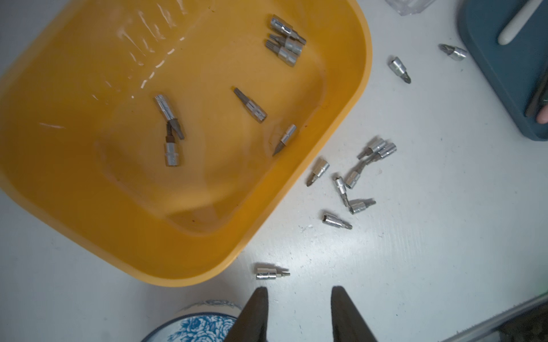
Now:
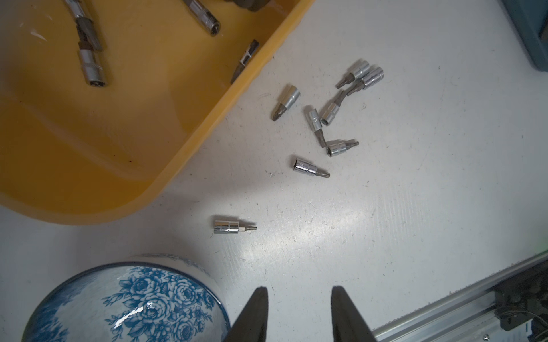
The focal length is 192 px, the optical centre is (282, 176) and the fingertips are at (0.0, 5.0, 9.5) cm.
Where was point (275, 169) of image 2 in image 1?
[307, 224]
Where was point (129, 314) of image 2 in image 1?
out of view
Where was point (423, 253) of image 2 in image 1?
[431, 295]
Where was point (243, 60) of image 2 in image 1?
[283, 139]
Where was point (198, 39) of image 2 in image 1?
[250, 126]
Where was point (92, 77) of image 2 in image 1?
[171, 162]
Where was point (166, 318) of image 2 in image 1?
out of view
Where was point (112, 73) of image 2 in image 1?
[183, 156]
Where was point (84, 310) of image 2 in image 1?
out of view
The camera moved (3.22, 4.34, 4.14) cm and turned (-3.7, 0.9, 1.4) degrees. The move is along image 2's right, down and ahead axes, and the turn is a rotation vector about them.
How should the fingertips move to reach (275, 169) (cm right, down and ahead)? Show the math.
Match in image 1: (307, 224)
Lens distortion: small, but non-square pixels can throw off triangulation
Depth by eye ≈ 18.6 cm
Right of the camera = (x - centre x) * depth / focal length = (275 - 282) * 18.6 / 192 = -0.7 cm
Down from the camera = (y - centre y) * depth / focal length = (169 - 176) * 18.6 / 192 = -0.7 cm
Offset = (right, down, depth) - fingertips = (-0.7, -0.7, 18.6) - (0.0, 5.0, 9.5) = (-0.7, -5.7, 9.1) cm
If I closed now, would that point be between the fingertips? no
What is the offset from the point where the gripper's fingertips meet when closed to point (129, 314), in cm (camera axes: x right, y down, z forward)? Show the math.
Match in image 1: out of view, so can't triangulate
Depth by eye ≈ 15.8 cm
Right of the camera ≈ -12.7 cm
Down from the camera ≈ 10.7 cm
Offset = (right, down, depth) - fingertips = (-12.7, 10.7, 15.8) - (0.0, 5.0, 9.5) = (-12.7, 5.7, 6.3) cm
If I closed now, would that point be between the fingertips? no
